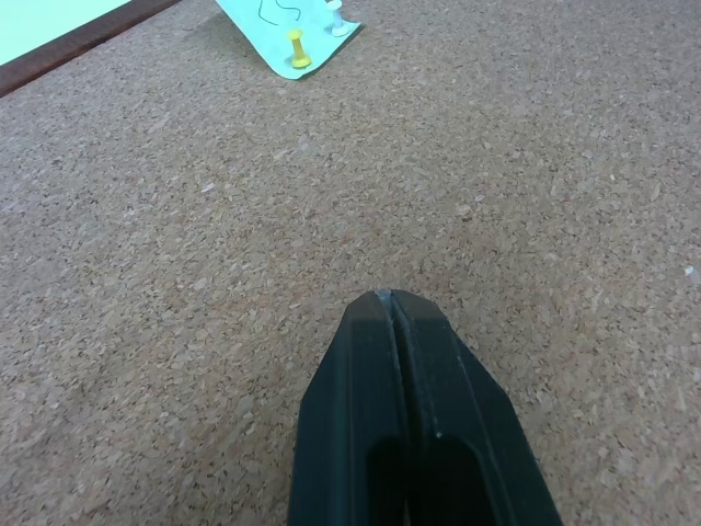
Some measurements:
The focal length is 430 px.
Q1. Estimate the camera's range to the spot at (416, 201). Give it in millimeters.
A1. 124

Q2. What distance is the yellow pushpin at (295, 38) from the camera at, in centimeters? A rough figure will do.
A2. 16

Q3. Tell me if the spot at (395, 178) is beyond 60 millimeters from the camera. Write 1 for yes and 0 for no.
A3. 1

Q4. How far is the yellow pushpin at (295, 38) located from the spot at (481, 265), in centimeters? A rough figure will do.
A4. 11

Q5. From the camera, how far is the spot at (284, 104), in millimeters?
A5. 155

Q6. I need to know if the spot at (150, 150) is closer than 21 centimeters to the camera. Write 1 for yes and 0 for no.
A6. 1

